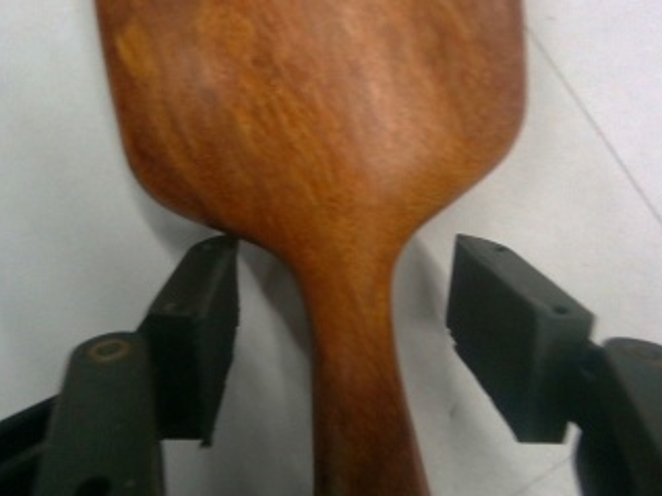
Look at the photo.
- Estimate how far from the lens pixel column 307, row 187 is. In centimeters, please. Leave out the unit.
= 7.2
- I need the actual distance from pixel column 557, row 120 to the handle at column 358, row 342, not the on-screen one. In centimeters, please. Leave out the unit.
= 9.1
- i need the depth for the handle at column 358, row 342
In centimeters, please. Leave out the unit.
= 7.5
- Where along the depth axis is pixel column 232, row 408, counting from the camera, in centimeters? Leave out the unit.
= 11.2
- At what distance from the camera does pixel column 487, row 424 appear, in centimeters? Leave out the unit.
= 11.6
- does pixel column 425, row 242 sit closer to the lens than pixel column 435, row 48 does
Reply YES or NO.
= NO.
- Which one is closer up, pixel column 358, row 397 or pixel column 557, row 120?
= pixel column 358, row 397
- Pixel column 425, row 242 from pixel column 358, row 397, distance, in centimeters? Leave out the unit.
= 5.6
